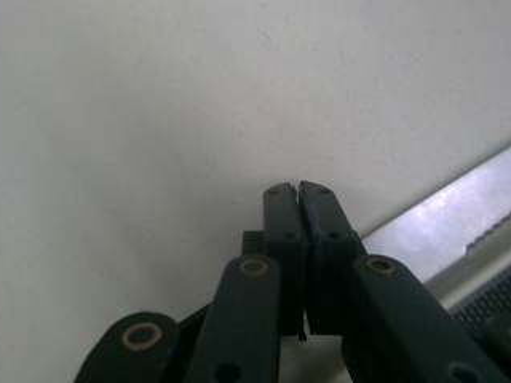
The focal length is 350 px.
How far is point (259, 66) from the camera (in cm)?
12.0
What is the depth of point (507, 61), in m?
0.107
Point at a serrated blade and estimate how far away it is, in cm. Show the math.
Pixel: (427, 238)
Opposite edges: (480, 166), (510, 213)
Size in pixels = sqrt((510 - 480)^2 + (213 - 166)^2) = 56 px
True size ≈ 1.6 cm
Distance from the camera = focal length * true size / size in pixels = 350 * 1.6 / 56 = 10.0 cm
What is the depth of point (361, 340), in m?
0.067
